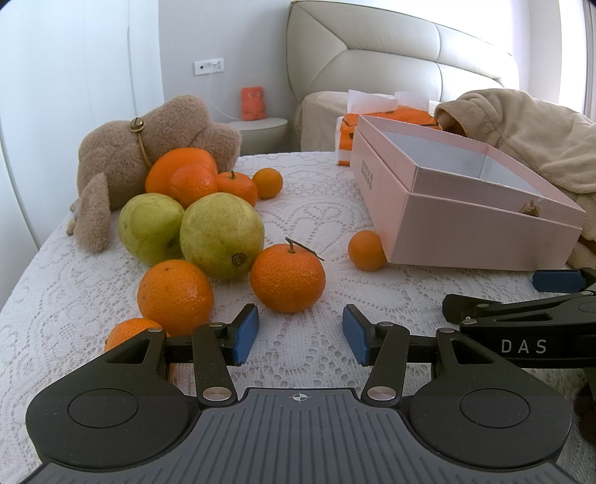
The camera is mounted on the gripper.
The surface at column 420, row 198 or the surface at column 358, row 203, which one's closer?
the surface at column 420, row 198

Compute the depth of the surface at column 398, row 331 in camera coordinates. Report lengths in cm.
9.5 cm

Can you tell how far the surface at column 391, row 187 is from the camera, in cm?
17.5 cm

For this photo, is the surface at column 206, row 175 or the surface at column 258, row 273 closer to the camera?
the surface at column 258, row 273

Find the distance between the surface at column 206, row 175 and the surface at column 211, row 320. Report lengths in cm.
12.4 cm

please estimate depth for the surface at column 211, row 320
Report lengths in cm.
16.4 cm

